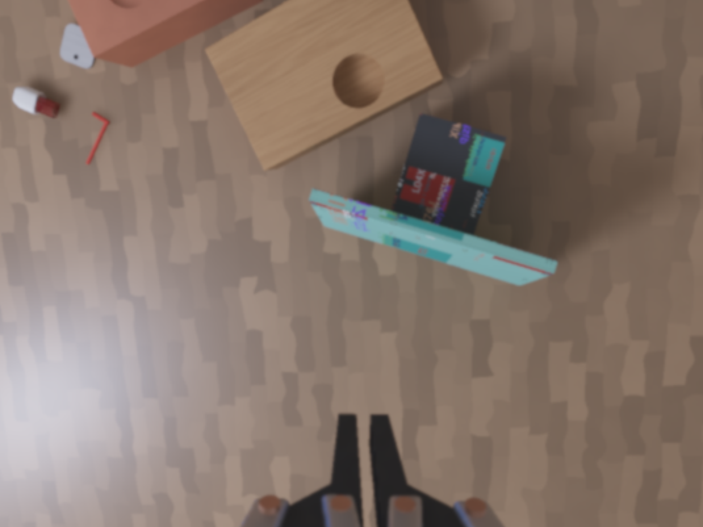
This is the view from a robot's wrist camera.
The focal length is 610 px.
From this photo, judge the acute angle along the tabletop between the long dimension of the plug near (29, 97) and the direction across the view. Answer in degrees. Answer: approx. 22°
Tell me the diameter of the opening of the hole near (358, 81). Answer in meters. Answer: approx. 0.036 metres
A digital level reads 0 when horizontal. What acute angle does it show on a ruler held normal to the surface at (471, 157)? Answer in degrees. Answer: approx. 90°
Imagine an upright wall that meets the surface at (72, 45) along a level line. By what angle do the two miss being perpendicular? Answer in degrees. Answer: approx. 0°
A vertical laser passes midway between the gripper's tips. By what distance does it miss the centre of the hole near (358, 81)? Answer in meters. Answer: approx. 0.128 metres
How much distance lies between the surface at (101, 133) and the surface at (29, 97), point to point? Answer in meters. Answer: approx. 0.061 metres
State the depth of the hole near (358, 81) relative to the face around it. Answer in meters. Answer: approx. 0.014 metres
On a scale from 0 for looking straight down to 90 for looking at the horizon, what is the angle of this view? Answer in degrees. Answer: approx. 13°
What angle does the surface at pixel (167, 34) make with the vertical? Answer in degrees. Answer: approx. 0°
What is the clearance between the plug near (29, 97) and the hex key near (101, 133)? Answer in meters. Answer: approx. 0.027 metres
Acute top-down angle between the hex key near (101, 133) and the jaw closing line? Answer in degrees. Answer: approx. 60°
